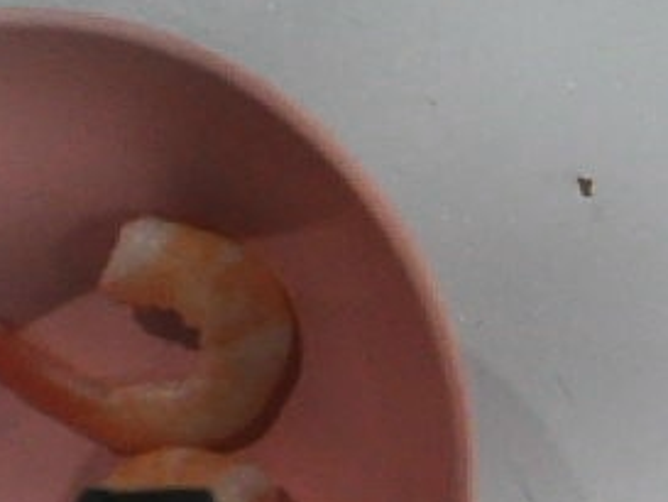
Q: Report the depth value at the shrimp located at (241, 356). Answer in a sentence.
A: The photo places the shrimp located at (241, 356) at a depth of 220 mm.
Q: Tell me by how much pixel (160, 25) is farther from the camera than pixel (458, 393). Answer in a sentence.
A: The difference in camera distance, pixel (160, 25) minus pixel (458, 393), is 71 mm.
Q: Please determine how far apart pixel (471, 270) and the shrimp located at (241, 356) are. Answer in a sentence.
A: Measured in 3D, the distance from pixel (471, 270) to the shrimp located at (241, 356) is 48 mm.
Q: Which one is more in the foreground, pixel (160, 128) or pixel (461, 45)? Answer in a sentence.
A: Of the two, pixel (160, 128) and pixel (461, 45), the one nearest the camera is pixel (160, 128).
